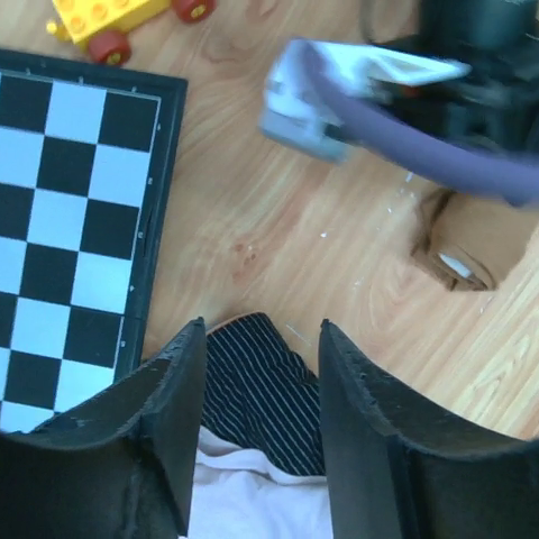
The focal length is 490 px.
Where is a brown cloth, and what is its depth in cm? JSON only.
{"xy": [475, 233], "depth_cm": 29.2}
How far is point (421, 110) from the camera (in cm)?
22.1
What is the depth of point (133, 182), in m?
0.318
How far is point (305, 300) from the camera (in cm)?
33.7
